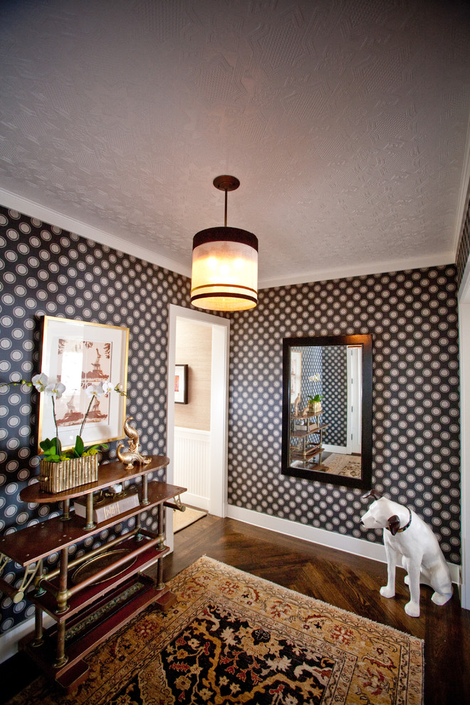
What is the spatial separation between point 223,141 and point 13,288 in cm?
155

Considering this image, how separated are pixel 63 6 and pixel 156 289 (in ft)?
7.20

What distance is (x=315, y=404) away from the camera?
11.3 ft

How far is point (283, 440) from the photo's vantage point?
361 centimetres

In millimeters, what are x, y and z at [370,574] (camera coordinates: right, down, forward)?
(1187, 1940, 2828)

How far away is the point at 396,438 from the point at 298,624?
1702mm

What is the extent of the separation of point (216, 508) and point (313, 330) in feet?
8.03

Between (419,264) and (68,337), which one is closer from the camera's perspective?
(68,337)

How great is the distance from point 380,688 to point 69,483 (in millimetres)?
2058

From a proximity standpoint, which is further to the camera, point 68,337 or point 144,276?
point 144,276

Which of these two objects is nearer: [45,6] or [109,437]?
[45,6]

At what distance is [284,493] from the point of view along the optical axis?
11.7ft

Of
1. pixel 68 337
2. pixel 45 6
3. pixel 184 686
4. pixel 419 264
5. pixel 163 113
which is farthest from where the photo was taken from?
pixel 419 264

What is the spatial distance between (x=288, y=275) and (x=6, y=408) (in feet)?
9.33

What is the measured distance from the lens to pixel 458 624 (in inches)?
89.7

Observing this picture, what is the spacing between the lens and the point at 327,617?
7.50 ft

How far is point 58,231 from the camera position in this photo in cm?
229

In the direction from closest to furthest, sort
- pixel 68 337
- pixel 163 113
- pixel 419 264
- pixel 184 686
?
pixel 163 113 < pixel 184 686 < pixel 68 337 < pixel 419 264

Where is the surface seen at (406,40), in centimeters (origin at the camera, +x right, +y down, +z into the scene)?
(54, -98, 101)

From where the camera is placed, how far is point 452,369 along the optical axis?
2809 mm

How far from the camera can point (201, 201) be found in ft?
6.69

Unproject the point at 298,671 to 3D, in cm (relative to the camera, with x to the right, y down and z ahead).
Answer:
(36, 183, 186)

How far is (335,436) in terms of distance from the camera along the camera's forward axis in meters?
3.30
